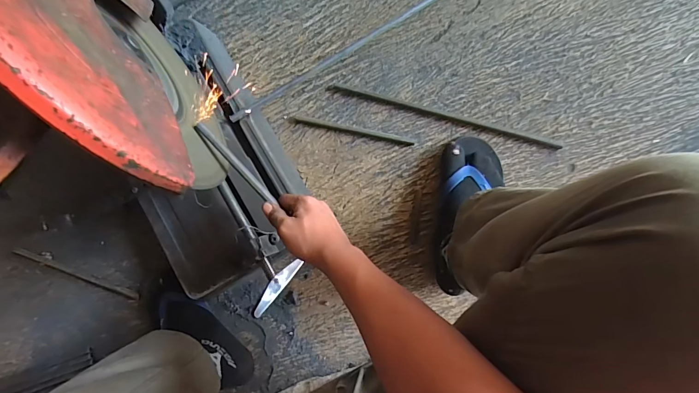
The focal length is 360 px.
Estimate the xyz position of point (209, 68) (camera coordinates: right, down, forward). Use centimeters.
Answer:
(-23.9, -21.8, 60.7)

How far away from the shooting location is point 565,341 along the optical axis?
19.5cm

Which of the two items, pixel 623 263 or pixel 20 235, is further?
pixel 20 235

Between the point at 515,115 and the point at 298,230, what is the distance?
43.8 centimetres

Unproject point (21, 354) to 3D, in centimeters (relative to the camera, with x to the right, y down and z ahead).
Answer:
(-64.8, 31.1, 70.2)

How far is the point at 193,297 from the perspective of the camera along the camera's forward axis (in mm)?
599

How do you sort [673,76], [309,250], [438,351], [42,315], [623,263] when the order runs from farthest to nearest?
[42,315]
[673,76]
[309,250]
[438,351]
[623,263]

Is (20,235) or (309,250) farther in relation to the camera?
(20,235)

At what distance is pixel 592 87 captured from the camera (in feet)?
1.96

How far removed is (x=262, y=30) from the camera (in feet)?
2.23

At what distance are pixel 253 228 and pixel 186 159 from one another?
24.8 centimetres

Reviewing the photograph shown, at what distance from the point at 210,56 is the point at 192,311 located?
439 mm

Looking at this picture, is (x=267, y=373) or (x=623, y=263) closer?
(x=623, y=263)

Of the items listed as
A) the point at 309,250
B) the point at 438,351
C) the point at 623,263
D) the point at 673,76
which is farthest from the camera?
the point at 673,76

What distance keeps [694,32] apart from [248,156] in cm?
76.0

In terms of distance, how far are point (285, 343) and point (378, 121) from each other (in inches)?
17.24

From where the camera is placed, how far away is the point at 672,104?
57.7cm

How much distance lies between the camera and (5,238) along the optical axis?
70.4cm

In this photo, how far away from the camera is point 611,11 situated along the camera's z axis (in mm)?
598

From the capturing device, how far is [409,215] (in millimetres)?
630

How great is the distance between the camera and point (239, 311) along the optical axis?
0.66 m

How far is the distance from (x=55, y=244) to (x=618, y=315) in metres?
0.88

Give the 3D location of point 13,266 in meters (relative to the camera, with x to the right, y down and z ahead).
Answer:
(-0.667, 0.139, 0.706)
